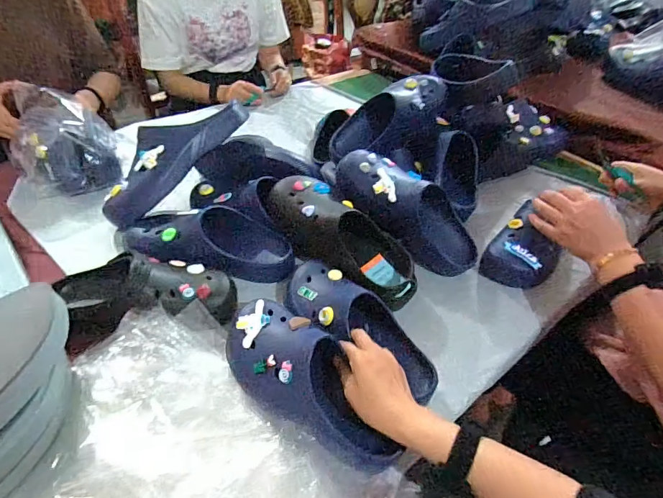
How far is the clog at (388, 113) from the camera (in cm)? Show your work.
Edge pixels: (329, 153), (446, 87)
True size ≈ 25.8 cm
Apparent size = sqrt((446 - 329)^2 + (153 - 87)^2) = 134 px
Focal length ≈ 400 px
Depth = focal length * true size / apparent size = 400 * 25.8 / 134 = 77.0 cm
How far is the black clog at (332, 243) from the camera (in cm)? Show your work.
Edge pixels: (272, 187), (411, 298)
True size ≈ 27.8 cm
Apparent size = sqrt((411 - 272)^2 + (298 - 187)^2) = 178 px
Depth = focal length * true size / apparent size = 400 * 27.8 / 178 = 62.5 cm
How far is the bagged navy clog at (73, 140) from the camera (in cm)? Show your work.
Edge pixels: (10, 141), (117, 141)
True size ≈ 21.4 cm
Apparent size = 117 - 10 = 107 px
Depth = focal length * true size / apparent size = 400 * 21.4 / 107 = 80.0 cm
